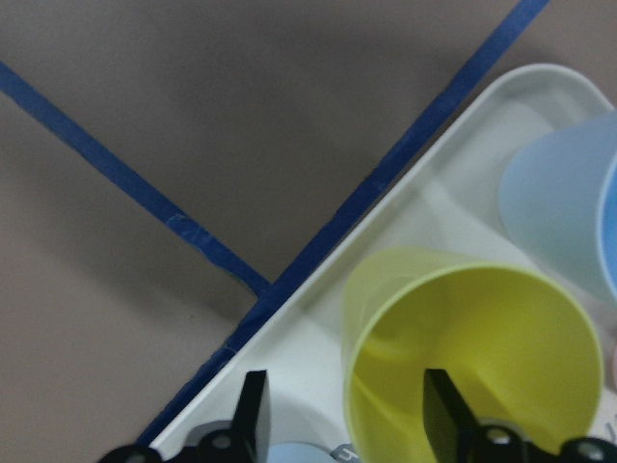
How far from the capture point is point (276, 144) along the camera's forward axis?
0.647ft

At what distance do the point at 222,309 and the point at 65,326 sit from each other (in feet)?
0.23

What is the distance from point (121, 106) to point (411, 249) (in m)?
0.14

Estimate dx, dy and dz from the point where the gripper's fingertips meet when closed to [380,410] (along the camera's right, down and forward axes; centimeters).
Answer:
(1.4, 0.9, 0.8)

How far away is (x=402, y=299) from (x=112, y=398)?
0.468ft

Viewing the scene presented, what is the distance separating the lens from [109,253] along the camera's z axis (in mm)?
199

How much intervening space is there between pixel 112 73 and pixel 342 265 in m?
0.13

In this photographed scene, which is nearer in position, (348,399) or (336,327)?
(348,399)

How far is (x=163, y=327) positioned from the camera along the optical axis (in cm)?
20.6

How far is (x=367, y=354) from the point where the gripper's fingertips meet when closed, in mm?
40

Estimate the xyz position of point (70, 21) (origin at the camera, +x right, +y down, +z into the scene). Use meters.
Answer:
(-0.100, -0.088, 0.185)

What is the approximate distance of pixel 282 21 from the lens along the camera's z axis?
0.19m

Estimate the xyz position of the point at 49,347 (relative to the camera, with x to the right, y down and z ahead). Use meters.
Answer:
(-0.119, 0.052, 0.204)

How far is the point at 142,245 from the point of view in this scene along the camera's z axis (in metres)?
0.20

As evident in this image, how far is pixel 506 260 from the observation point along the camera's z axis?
0.20 metres

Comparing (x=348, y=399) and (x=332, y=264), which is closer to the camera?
(x=348, y=399)

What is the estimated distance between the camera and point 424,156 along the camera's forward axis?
193 millimetres

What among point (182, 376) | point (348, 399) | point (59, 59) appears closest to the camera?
point (348, 399)

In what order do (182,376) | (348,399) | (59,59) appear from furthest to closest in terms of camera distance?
(182,376) > (59,59) > (348,399)

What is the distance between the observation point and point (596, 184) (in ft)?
0.40

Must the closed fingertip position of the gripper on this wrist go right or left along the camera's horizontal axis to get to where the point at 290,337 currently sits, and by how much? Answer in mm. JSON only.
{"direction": "left", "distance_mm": 22}

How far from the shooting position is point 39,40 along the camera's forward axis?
18.5cm

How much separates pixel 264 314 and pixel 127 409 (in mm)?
79

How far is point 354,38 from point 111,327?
168mm

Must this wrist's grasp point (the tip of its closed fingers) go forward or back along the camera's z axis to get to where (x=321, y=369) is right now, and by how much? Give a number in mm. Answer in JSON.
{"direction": "forward", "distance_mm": 50}

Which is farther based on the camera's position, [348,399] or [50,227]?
[50,227]

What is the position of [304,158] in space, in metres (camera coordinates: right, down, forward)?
(-0.003, -0.033, 0.199)
